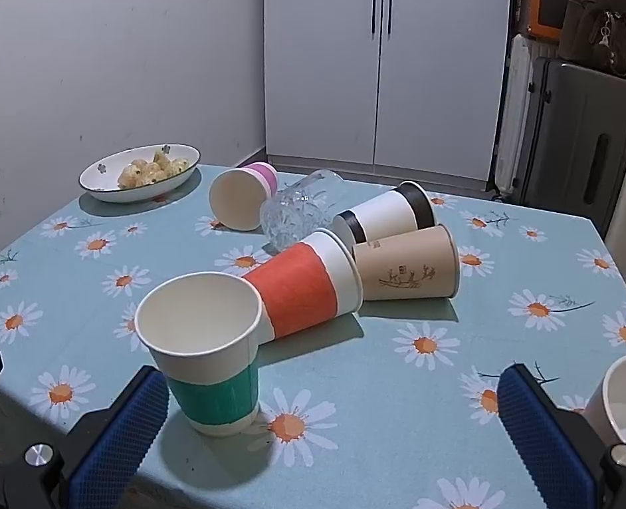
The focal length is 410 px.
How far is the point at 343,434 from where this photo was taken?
25.4cm

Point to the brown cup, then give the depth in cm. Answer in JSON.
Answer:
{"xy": [411, 273], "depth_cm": 34.1}

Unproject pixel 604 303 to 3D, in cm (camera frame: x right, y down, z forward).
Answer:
(31.4, 5.2, 35.7)

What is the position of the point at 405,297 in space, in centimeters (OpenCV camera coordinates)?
(8.2, 3.8, 35.6)

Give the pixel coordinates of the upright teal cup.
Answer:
(209, 349)

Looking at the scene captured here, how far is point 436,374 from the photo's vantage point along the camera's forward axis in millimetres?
296

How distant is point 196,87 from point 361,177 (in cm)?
80.6

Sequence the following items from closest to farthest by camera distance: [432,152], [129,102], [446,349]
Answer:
[446,349] < [129,102] < [432,152]

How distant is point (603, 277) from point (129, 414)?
49.6cm

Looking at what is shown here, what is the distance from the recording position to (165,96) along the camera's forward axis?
114.2 centimetres

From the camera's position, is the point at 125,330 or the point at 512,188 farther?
the point at 512,188

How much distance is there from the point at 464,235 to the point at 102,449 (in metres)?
0.472

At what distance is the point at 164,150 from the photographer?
2.252 ft

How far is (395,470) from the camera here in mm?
228

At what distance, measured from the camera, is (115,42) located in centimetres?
87.6

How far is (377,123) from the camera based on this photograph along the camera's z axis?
5.406 feet

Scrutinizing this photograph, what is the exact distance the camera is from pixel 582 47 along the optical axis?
2.906 ft

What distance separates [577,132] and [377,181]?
896 mm

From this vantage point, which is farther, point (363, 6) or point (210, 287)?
point (363, 6)

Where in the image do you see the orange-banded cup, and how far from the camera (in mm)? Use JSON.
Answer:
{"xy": [304, 289], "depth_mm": 309}
